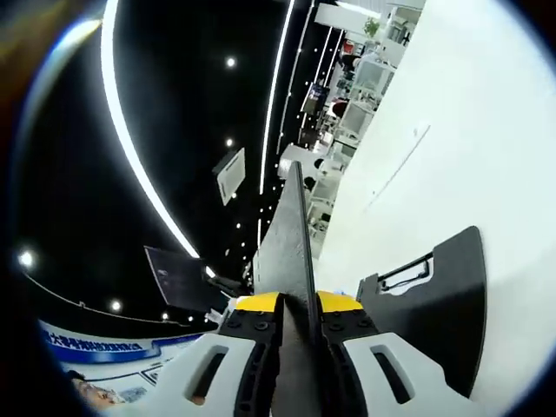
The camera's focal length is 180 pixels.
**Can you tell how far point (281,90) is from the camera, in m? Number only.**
4.21

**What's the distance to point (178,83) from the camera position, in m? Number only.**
1.59

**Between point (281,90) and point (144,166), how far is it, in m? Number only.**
3.98

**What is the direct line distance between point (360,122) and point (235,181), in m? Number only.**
2.88

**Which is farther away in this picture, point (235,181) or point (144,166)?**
point (235,181)

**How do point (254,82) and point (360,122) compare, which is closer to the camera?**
point (360,122)

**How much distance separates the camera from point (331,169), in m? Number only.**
2.97

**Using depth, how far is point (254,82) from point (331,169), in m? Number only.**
2.51

